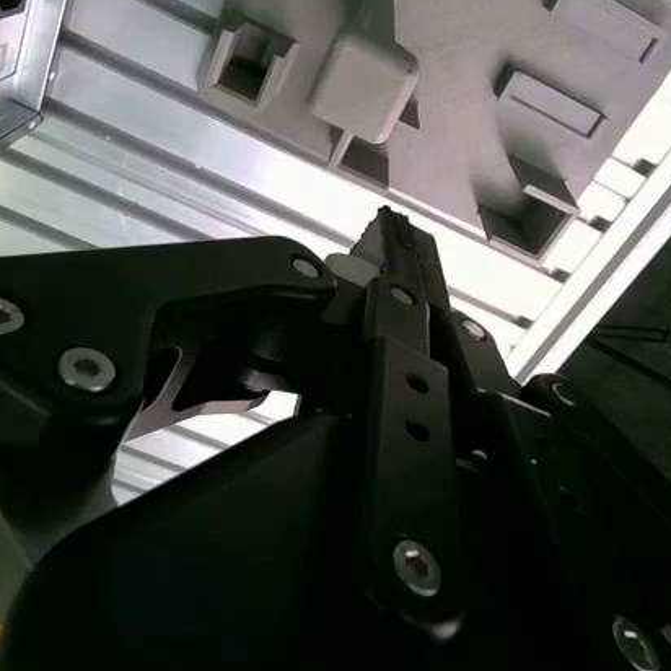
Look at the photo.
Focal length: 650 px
* **the grey holder block seen at (248,64) est. width:** 4 cm
